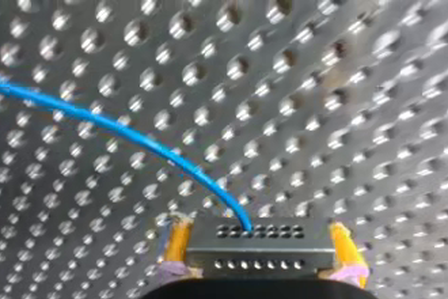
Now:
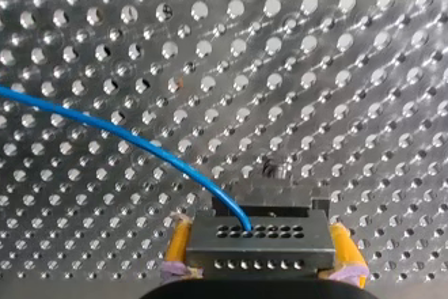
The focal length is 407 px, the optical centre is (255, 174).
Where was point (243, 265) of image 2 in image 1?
moved
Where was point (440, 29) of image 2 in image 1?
out of view
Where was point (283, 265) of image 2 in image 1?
moved
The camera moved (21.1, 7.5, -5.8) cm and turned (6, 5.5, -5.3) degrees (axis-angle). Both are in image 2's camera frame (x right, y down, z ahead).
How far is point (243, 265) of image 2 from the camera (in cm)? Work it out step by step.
Same point in image 1: it moved, so can't triangulate
Estimated depth ≈ 13.0 cm
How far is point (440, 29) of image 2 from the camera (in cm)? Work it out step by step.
Same point in image 1: out of view, so can't triangulate
Estimated depth ≈ 22.2 cm
